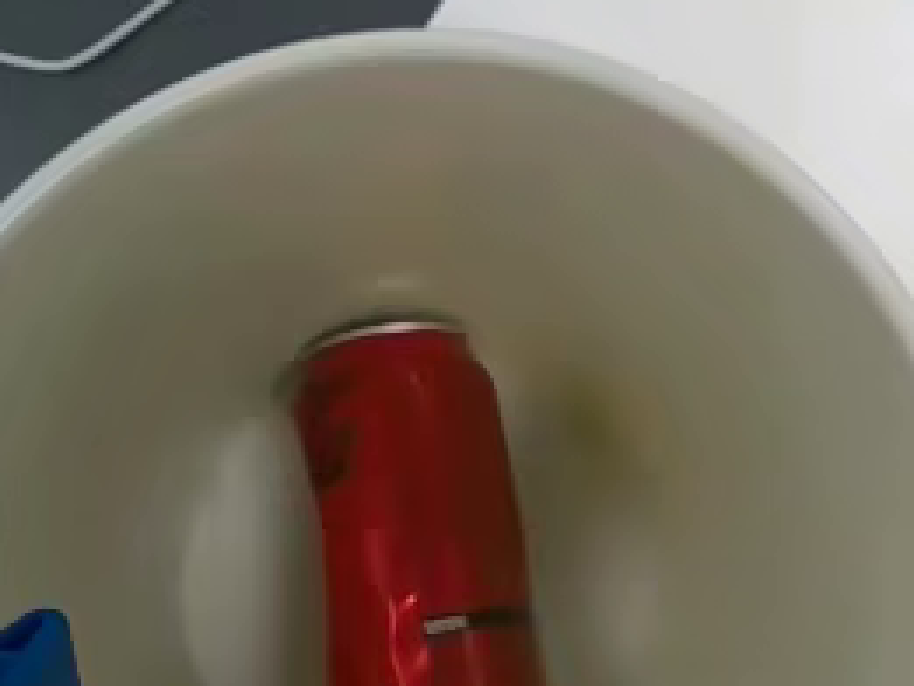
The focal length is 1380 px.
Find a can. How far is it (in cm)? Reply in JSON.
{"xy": [425, 547], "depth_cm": 40.5}
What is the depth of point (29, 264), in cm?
25.0
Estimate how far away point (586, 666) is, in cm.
45.8
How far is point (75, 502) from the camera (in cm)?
32.8
